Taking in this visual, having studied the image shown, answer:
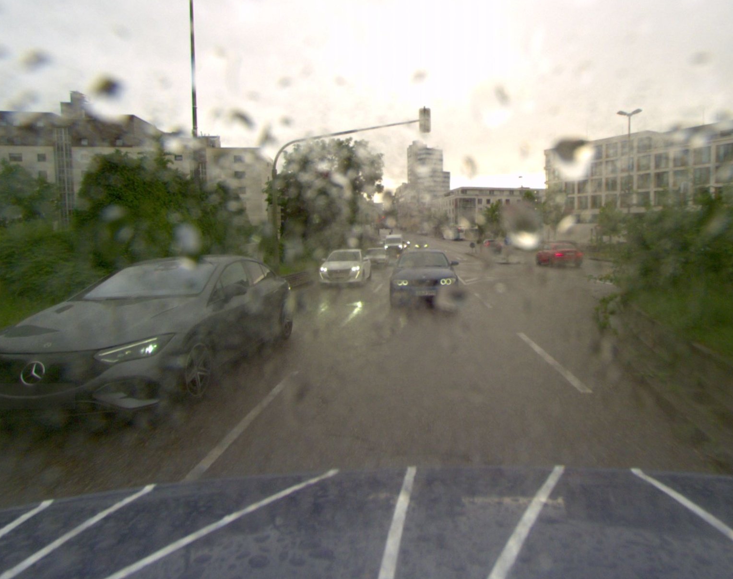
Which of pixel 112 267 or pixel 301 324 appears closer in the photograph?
pixel 301 324

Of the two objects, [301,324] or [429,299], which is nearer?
[301,324]

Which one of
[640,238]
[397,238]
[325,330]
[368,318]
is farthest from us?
[397,238]

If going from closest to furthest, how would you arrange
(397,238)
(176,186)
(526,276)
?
1. (176,186)
2. (526,276)
3. (397,238)

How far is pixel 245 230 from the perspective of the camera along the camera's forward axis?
2006 centimetres

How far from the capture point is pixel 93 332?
4.58 m

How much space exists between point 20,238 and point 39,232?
36.0 inches

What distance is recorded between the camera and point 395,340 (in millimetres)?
7497

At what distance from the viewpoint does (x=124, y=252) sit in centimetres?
1040

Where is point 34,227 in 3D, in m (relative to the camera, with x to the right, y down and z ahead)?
(-7.82, -1.52, 11.18)

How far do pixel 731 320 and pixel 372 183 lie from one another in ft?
98.7

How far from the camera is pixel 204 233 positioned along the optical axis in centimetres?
1437

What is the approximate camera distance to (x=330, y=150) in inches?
1242

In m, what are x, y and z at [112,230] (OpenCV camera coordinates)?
(-5.61, -1.35, 10.29)

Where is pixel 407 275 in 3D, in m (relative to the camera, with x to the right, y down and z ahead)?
(1.04, -0.36, 10.95)

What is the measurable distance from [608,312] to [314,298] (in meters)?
9.09

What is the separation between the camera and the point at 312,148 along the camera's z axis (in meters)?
32.8

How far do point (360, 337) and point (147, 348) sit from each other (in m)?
4.32

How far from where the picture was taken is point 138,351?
4268 millimetres

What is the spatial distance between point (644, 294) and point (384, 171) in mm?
29971

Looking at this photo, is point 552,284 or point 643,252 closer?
point 643,252

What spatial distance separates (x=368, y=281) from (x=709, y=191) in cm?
1420

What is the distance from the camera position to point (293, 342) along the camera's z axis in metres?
8.09
